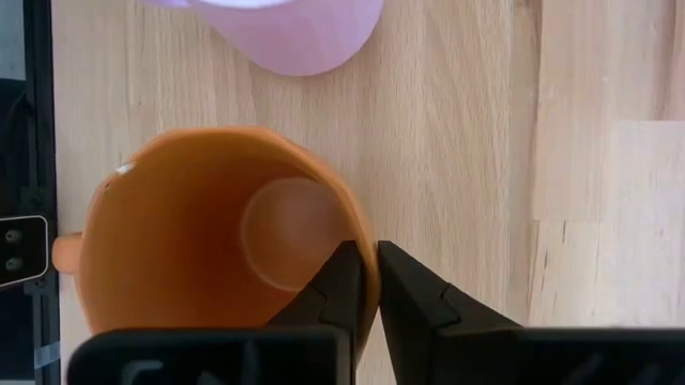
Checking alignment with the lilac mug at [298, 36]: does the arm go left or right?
Confirmed: left.
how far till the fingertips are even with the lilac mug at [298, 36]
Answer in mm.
About 61 mm.
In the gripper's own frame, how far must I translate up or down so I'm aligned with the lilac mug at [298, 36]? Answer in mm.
It's 67 mm up in the gripper's frame.
